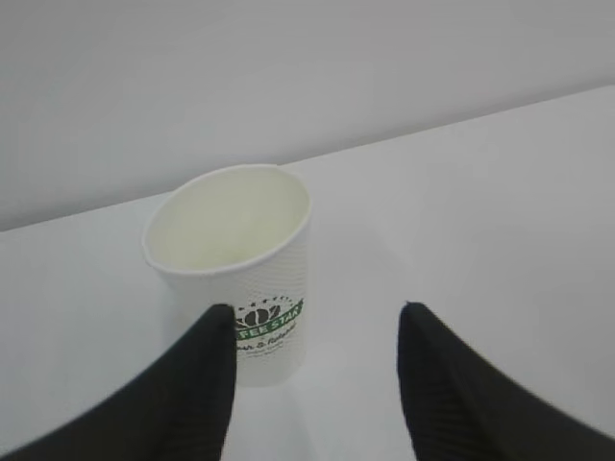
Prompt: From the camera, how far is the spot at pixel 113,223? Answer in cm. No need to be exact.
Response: 48

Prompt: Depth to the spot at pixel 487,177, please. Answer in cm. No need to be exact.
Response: 50

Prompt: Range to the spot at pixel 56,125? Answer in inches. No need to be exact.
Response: 18

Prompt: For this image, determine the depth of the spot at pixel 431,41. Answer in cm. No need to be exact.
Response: 53

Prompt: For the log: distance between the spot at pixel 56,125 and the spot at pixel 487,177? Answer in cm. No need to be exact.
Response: 44

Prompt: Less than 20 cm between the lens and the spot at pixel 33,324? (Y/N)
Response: N

